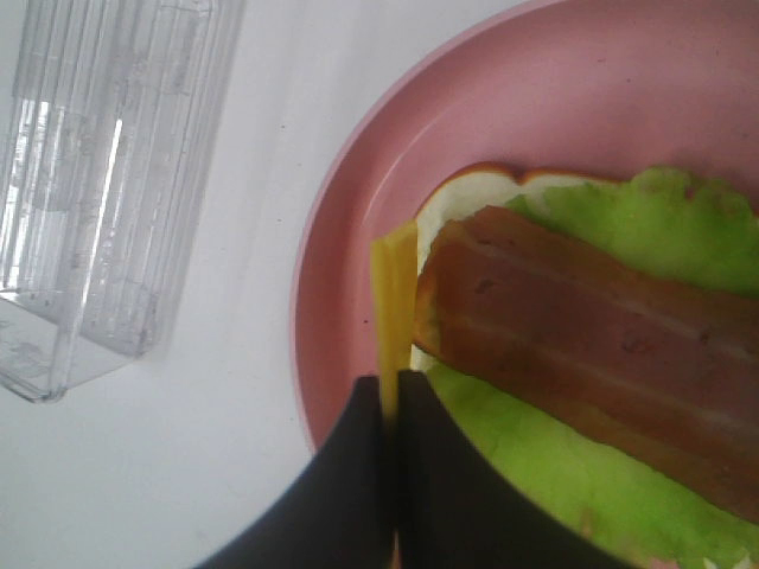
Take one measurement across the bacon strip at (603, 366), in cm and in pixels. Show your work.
True size ~ 5.0 cm
Endpoints: (573, 426), (650, 278)
Size in the image = sqrt((650 - 573)**2 + (426 - 278)**2) = 167 px
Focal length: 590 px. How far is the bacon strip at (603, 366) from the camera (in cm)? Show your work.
Depth = focal length * true size / size in the image = 590 * 5.0 / 167 = 17.7 cm
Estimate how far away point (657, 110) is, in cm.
18.9
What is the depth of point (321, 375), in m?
0.216
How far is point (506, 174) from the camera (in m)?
0.194
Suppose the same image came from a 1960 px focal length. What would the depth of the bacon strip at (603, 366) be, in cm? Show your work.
Depth = focal length * true size / size in the image = 1960 * 5.0 / 167 = 58.7 cm
